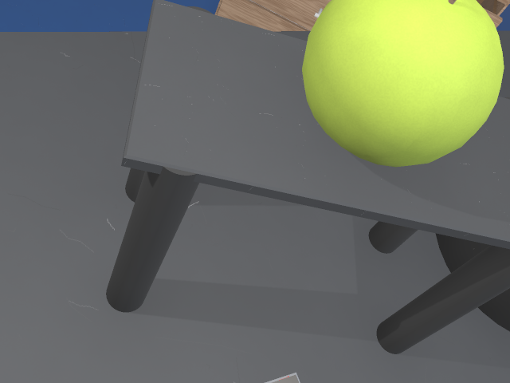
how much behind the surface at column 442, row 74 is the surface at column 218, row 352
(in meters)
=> 0.153 m
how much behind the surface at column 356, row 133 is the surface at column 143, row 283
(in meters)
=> 0.094 m
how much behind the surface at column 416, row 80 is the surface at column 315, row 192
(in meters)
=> 0.039 m
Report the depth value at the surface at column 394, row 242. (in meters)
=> 0.444 m
